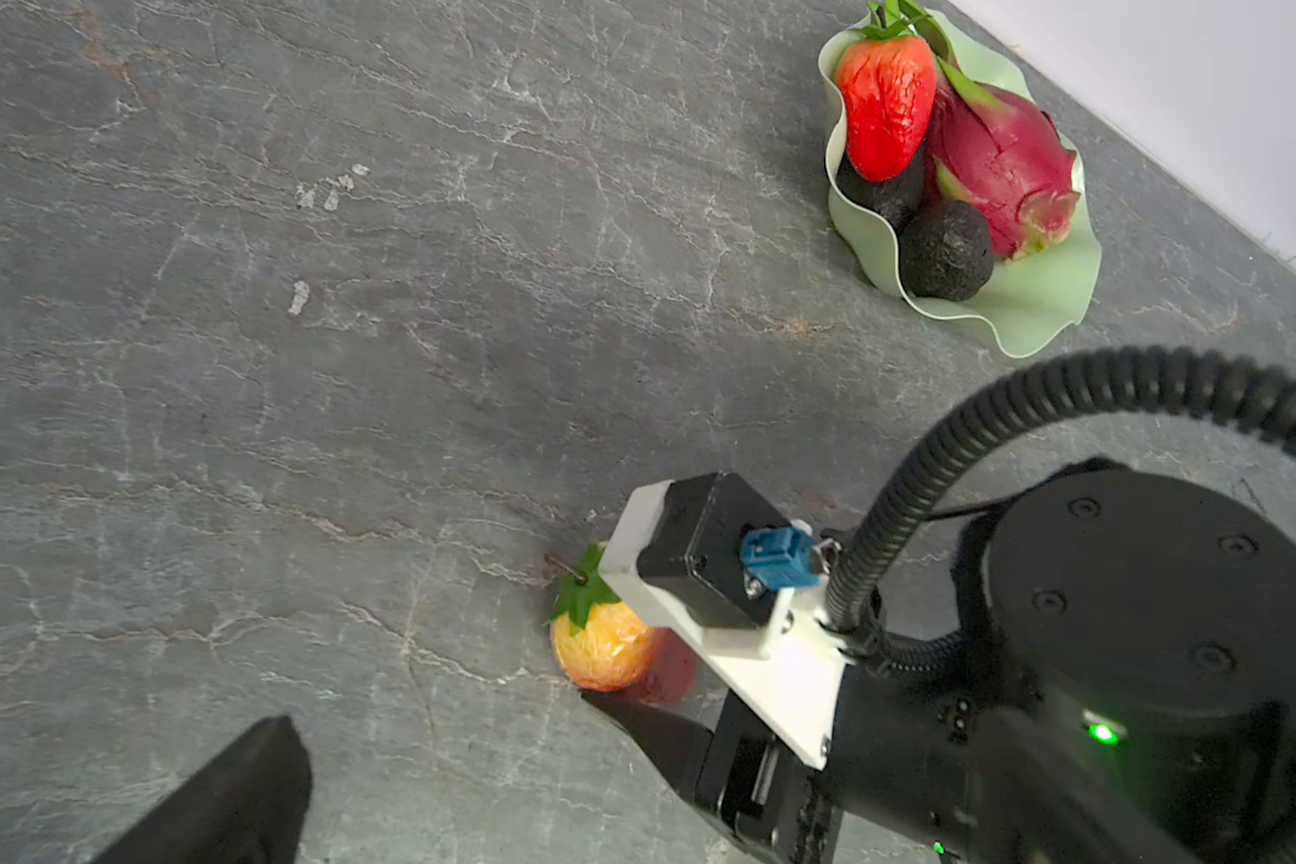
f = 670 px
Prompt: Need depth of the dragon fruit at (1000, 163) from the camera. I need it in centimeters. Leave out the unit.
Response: 41.0

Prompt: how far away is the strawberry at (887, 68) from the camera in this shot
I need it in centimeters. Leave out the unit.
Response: 37.8

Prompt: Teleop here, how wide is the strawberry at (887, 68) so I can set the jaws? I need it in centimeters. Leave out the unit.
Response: 5.8

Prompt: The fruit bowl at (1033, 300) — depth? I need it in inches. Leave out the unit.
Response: 17.4

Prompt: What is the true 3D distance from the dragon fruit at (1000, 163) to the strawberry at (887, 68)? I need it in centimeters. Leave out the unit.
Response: 9.7

